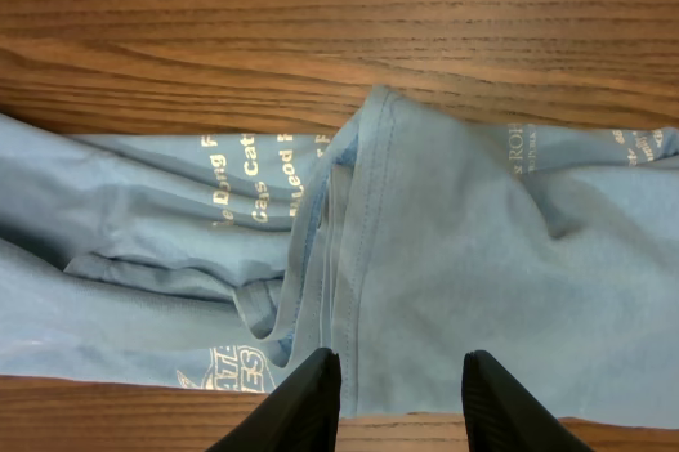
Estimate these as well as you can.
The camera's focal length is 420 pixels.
<question>Say how far the tool tip is from the T-shirt seen at (519, 240).</question>
<answer>11.2 centimetres</answer>
